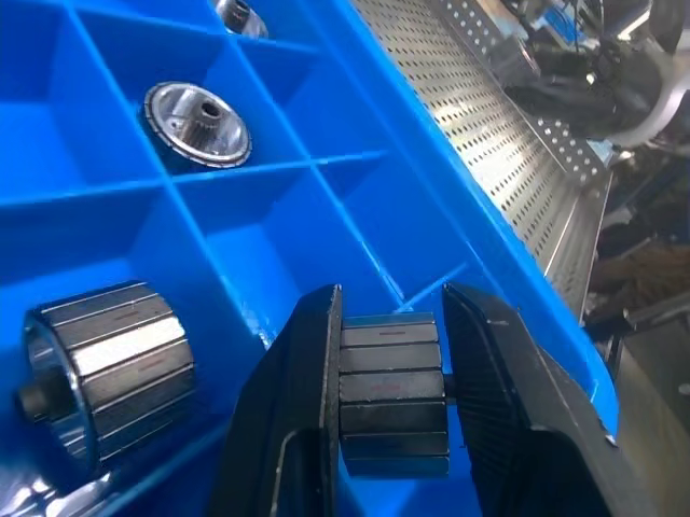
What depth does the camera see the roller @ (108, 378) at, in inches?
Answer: About 3.5 inches.
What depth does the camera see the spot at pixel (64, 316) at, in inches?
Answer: About 3.6 inches.
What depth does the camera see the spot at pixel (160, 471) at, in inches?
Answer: About 3.5 inches.
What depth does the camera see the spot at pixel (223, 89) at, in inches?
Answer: About 6.5 inches.
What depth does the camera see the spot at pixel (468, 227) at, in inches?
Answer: About 6.5 inches.
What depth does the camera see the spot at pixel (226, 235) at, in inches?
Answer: About 6.4 inches.
